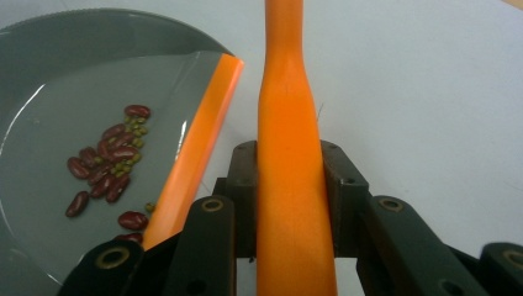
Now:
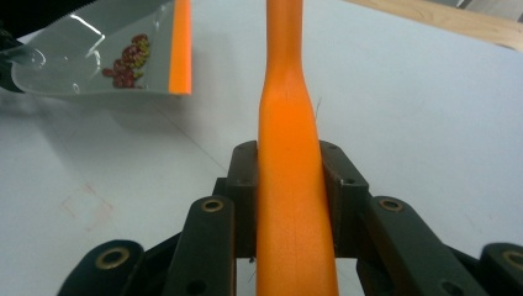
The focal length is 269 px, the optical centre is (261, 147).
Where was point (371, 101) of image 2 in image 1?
[485, 155]
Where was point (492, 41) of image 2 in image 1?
out of view
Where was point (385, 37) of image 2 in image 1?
[497, 40]
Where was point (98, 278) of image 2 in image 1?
on the gripper
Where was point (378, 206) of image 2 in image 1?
on the gripper
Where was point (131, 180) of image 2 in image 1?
hidden
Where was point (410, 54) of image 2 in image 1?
out of view
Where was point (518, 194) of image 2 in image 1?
out of view
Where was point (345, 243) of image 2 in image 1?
on the gripper
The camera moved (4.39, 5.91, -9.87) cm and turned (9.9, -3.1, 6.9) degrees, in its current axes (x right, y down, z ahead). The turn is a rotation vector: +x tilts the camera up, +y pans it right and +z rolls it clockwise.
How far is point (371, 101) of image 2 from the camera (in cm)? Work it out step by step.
Same point in image 1: (485, 155)
Lens distortion: small
With the camera's turn undone = (485, 155) rotated by (-9.9, 3.1, -6.9) degrees = (516, 174)
Shift in x = 516 - 371 = 145 px
Pixels from centre = 516 - 261 = 255 px
Depth = (focal length * move right - pixels from centre * move ahead) / shift = (269 * 4.39 - 255 * (-9.87)) / 145 = (1180.91 - (-2516.85)) / 145 = 3697.76 / 145 = 25.5 cm
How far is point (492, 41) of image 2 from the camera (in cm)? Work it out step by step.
Same point in image 1: out of view, so can't triangulate
Estimated depth: about 32.3 cm
